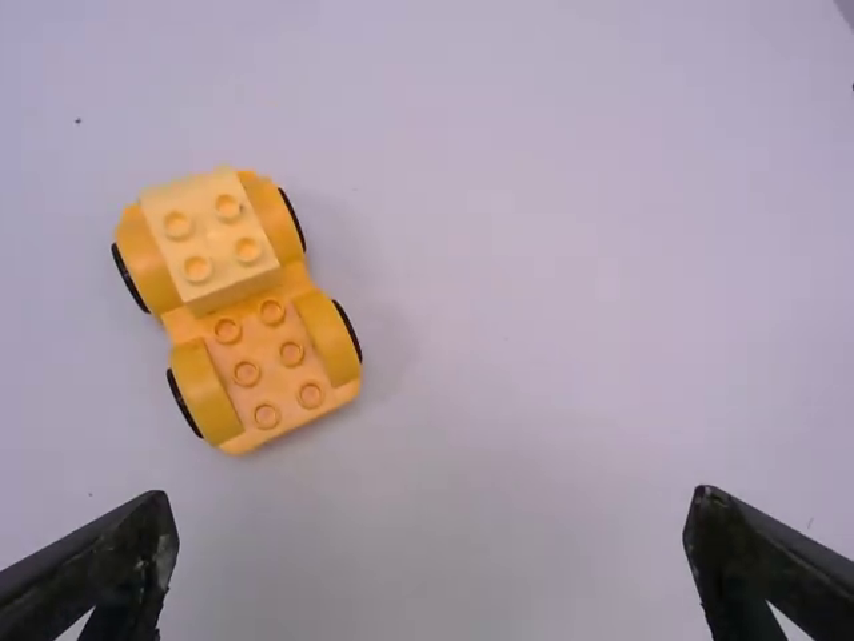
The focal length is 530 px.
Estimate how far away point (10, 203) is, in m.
0.192
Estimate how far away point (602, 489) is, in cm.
21.5
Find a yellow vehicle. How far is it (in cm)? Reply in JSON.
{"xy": [247, 314], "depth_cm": 18.0}
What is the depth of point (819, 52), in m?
0.318
